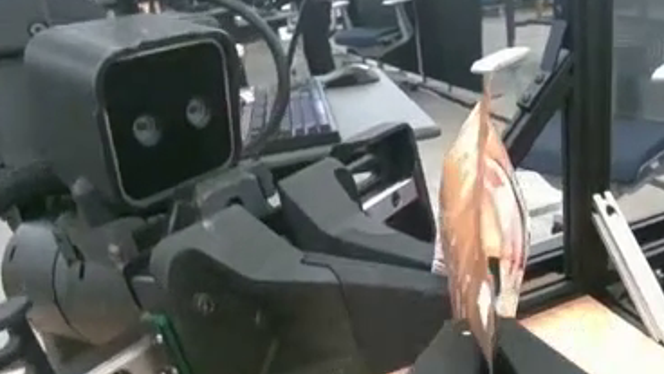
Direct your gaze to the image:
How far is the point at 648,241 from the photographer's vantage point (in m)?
0.586

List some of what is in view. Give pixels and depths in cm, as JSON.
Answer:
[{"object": "sachet", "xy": [482, 224], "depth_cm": 9.5}]

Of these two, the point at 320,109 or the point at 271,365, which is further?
the point at 320,109

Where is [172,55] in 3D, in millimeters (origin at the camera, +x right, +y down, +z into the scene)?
(-45, -37, 180)

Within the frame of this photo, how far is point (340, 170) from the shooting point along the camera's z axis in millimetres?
192

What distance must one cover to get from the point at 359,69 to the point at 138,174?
1158 mm

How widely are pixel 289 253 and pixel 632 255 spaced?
0.437m

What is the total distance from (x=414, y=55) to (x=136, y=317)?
4.561 metres

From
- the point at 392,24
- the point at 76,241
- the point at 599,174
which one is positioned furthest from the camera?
the point at 392,24

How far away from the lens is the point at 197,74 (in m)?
0.186

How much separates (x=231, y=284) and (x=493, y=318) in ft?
0.258

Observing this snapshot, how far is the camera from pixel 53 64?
0.591ft

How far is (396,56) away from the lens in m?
4.670

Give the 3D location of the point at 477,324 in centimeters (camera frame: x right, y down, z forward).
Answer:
(2.3, 2.2, 9.1)

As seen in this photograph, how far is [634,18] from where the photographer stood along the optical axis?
1.960 meters

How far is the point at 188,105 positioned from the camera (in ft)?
0.611

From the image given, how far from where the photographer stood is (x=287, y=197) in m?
0.175

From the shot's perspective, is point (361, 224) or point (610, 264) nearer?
point (361, 224)
